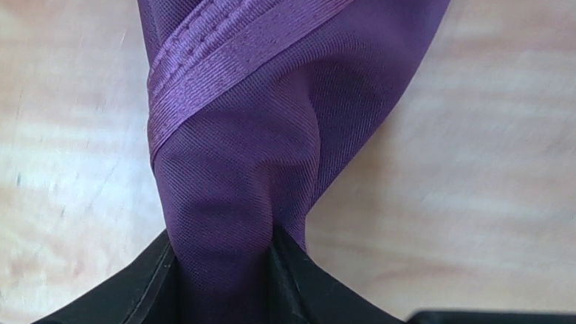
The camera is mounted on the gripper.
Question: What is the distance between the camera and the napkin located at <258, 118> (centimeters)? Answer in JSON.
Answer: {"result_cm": 11.0}

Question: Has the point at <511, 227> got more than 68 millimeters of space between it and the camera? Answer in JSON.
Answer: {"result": true}

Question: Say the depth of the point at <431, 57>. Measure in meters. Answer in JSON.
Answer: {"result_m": 0.136}

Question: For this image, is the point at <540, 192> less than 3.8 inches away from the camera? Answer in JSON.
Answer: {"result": false}

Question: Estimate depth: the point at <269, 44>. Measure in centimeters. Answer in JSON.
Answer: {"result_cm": 10.7}

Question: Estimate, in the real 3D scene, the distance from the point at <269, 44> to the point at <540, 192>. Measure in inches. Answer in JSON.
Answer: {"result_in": 3.5}

